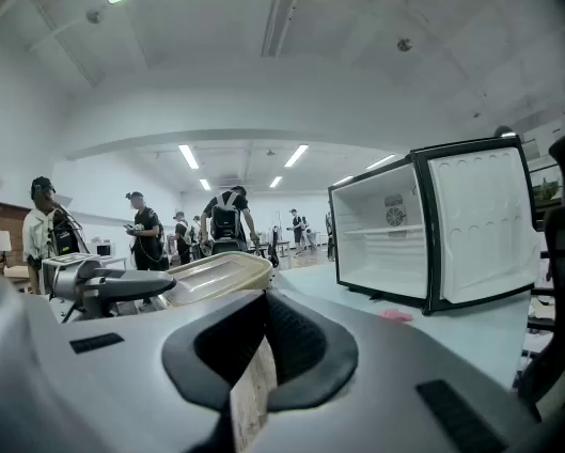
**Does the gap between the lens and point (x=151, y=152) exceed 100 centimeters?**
yes

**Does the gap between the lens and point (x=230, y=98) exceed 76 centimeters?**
yes

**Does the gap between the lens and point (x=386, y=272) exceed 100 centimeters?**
no

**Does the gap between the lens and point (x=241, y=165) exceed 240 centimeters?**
yes

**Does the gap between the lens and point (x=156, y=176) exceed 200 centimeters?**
yes

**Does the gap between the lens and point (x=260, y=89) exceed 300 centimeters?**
no

